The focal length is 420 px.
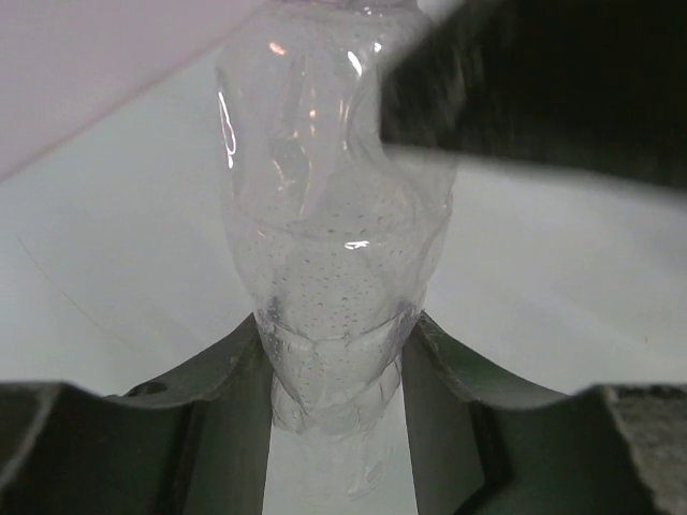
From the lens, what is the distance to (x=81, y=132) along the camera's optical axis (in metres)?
0.535

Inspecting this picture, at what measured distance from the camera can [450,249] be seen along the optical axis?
38.2 centimetres

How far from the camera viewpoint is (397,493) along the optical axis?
279 millimetres

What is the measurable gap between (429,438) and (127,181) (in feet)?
1.583

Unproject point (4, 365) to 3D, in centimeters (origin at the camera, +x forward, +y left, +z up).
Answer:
(36.0, 29.7, -9.1)

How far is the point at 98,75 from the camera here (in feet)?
1.745

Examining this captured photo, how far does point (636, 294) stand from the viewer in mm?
340

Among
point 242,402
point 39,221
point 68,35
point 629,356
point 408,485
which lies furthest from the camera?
point 68,35

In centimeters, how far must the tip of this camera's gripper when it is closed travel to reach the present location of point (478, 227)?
27.7

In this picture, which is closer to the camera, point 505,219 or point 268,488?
point 268,488

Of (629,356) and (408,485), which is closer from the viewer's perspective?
(408,485)

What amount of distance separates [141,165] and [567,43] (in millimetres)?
519

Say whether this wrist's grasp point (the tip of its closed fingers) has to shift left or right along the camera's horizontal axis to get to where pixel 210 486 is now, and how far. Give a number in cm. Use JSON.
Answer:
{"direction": "left", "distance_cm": 2.1}

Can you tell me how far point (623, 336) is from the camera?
0.322 meters

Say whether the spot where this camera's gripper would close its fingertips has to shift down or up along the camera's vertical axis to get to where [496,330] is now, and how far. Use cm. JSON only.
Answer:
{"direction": "down", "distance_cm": 3.8}

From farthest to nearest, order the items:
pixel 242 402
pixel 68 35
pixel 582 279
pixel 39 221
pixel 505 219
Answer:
pixel 68 35 > pixel 39 221 > pixel 505 219 > pixel 582 279 > pixel 242 402

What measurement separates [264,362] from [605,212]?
1.263 feet

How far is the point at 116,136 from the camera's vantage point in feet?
1.718

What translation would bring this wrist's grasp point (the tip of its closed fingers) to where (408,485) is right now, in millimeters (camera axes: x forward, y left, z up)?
(132, -43, -134)

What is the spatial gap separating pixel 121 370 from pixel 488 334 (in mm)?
303

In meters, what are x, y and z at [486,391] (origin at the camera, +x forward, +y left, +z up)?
(0.075, -0.025, -0.023)

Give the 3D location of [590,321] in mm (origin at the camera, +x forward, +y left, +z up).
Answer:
(331, -194, -48)

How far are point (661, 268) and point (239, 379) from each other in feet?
1.278

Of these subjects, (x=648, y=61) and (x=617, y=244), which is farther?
(x=617, y=244)

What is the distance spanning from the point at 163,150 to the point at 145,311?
0.218 metres

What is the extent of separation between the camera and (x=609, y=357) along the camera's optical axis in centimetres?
31.4

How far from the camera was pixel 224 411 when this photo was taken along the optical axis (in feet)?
0.253
